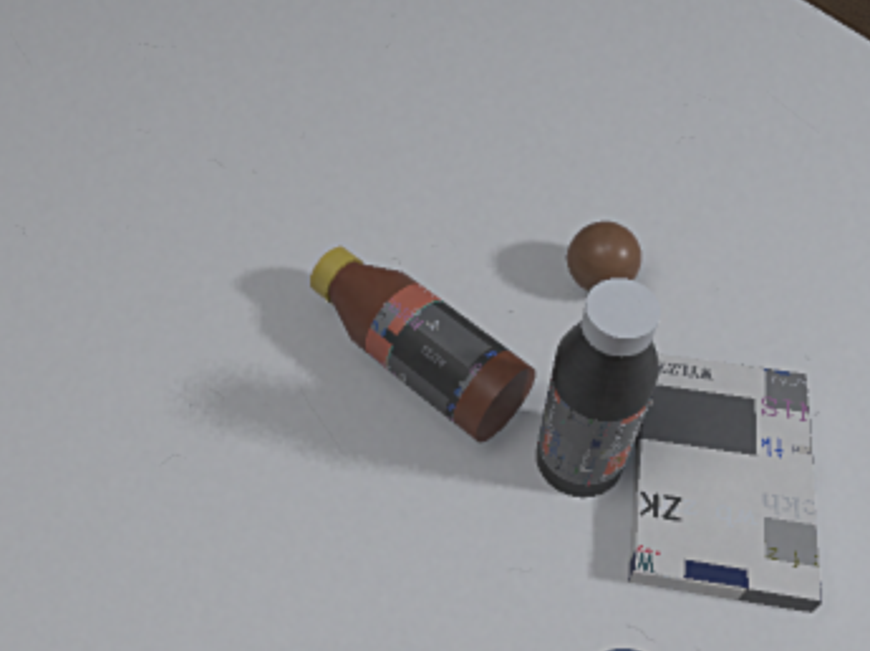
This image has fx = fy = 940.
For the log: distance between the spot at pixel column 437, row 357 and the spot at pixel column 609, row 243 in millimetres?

122

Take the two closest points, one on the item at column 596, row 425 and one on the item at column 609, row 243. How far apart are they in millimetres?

74

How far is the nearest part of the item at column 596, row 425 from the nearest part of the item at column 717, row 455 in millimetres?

5

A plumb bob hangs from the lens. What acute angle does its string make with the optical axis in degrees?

35

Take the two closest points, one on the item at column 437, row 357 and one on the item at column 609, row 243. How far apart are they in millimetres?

69

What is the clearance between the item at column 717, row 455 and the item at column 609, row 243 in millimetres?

41

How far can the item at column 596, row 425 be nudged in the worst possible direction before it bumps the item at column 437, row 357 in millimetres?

17

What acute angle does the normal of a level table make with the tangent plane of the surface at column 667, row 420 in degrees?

90

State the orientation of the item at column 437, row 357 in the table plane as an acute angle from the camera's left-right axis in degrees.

43

